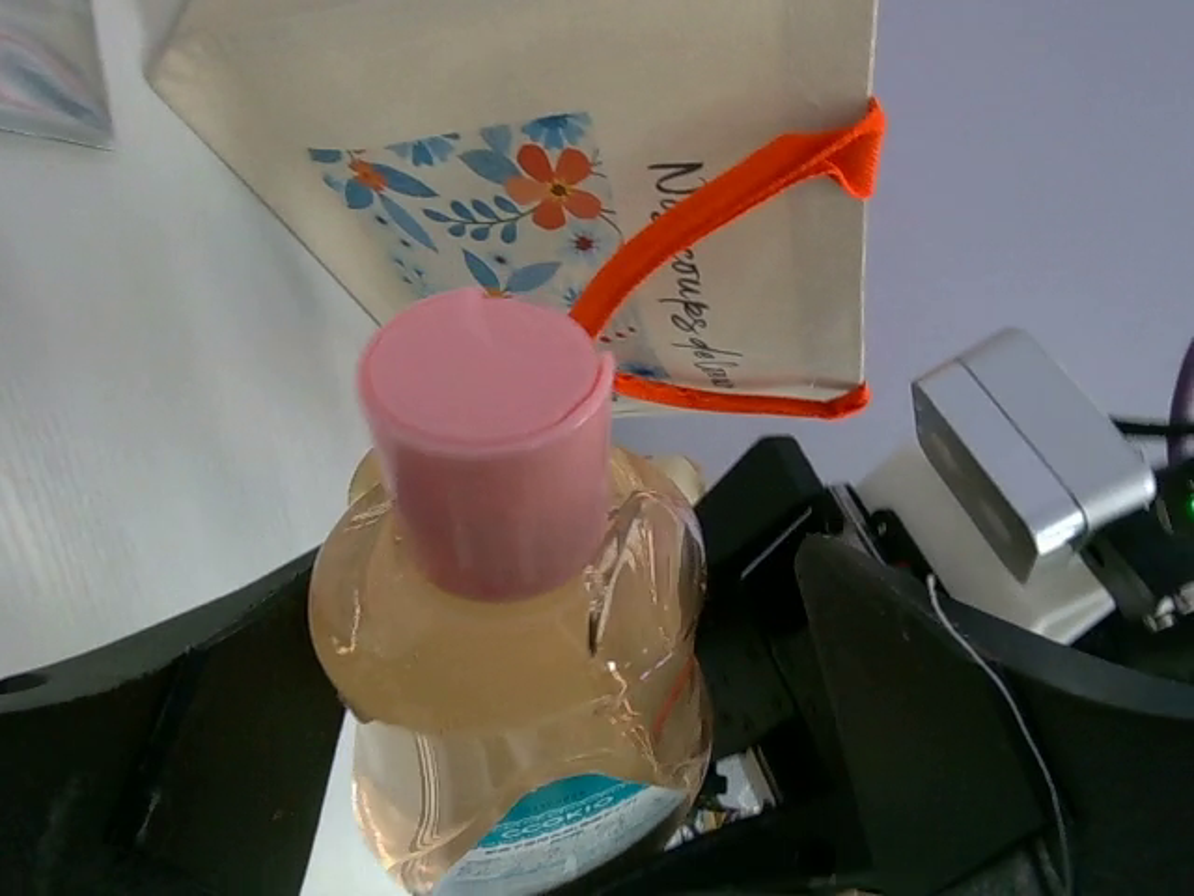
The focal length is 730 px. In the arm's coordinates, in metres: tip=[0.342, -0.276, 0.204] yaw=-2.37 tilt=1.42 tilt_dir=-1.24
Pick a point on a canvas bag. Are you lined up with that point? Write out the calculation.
Canvas bag: pixel (560, 112)
Spot straight below the gripper: left of the picture
Error right in the picture ≈ 0.076 m
Error up in the picture ≈ 0.173 m
Picture right, in the arm's axes = (cos(yaw), sin(yaw)) = (cos(-2.37), sin(-2.37)) = (-0.717, -0.697)
Picture up, in the arm's axes = (-sin(yaw), cos(yaw)) = (0.697, -0.717)
Move = error right × picture right + error up × picture up = 0.076 × (-0.717, -0.697) + 0.173 × (0.697, -0.717) = (0.066, -0.177) m
Target = tip + move = (0.342, -0.276) + (0.066, -0.177) = (0.408, -0.453) m
Distance to move = √(0.066² + (-0.177)²) = 0.189 m
Lined up (within 0.02 m)? 0.189 ≥ 0.02, so no
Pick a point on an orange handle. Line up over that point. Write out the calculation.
Orange handle: pixel (747, 187)
Spot straight below the gripper: left of the picture
Error right in the picture ≈ 0.096 m
Error up in the picture ≈ 0.141 m
Picture right, in the arm's axes = (cos(yaw), sin(yaw)) = (cos(-2.37), sin(-2.37)) = (-0.717, -0.697)
Picture up, in the arm's axes = (-sin(yaw), cos(yaw)) = (0.697, -0.717)
Move = error right × picture right + error up × picture up = 0.096 × (-0.717, -0.697) + 0.141 × (0.697, -0.717) = (0.029, -0.168) m
Target = tip + move = (0.342, -0.276) + (0.029, -0.168) = (0.371, -0.444) m
Distance to move = √(0.029² + (-0.168)²) = 0.170 m
Lined up before the move (within 0.02 m)? 0.170 ≥ 0.02, so no
